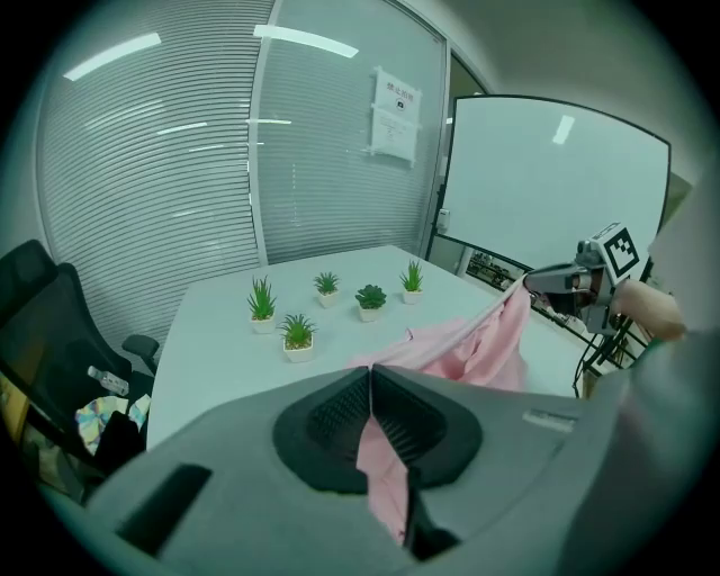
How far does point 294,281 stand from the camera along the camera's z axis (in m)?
0.56

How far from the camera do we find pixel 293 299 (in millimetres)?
471

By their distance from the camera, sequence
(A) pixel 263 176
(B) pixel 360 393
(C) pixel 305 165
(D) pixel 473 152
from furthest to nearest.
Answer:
(D) pixel 473 152
(C) pixel 305 165
(A) pixel 263 176
(B) pixel 360 393

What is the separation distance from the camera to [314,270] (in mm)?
638

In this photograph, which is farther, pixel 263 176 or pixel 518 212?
pixel 518 212

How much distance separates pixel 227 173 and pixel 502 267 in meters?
2.73

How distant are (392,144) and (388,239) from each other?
55.5 centimetres

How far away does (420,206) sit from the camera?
1.10 m

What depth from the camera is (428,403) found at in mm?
62

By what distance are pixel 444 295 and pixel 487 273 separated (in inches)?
81.79

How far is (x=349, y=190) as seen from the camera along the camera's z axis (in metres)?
0.78

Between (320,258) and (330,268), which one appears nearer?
(330,268)

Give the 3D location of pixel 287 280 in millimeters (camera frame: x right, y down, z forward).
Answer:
(-272, -15, 562)

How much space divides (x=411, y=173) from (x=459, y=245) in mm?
1228

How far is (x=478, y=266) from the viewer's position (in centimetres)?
212.8

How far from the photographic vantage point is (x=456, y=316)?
1.494ft

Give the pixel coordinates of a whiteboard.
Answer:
[541,190]

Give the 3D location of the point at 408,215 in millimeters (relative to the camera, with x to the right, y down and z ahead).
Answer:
(293, -469, 1079)
